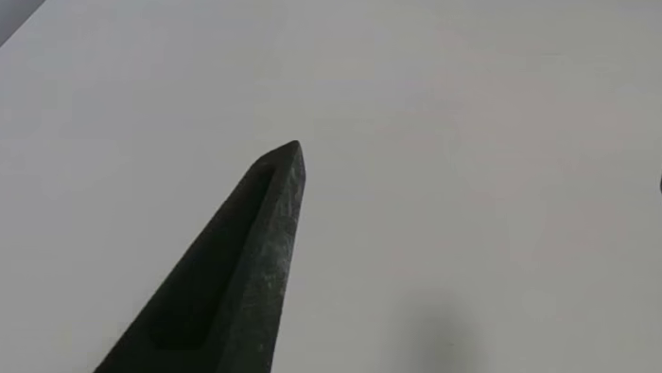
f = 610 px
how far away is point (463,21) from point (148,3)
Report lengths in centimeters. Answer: 17.7 centimeters
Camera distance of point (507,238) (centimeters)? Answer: 22.0 centimeters
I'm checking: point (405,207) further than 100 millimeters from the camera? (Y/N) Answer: Y
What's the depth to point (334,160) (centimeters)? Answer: 25.7 centimeters
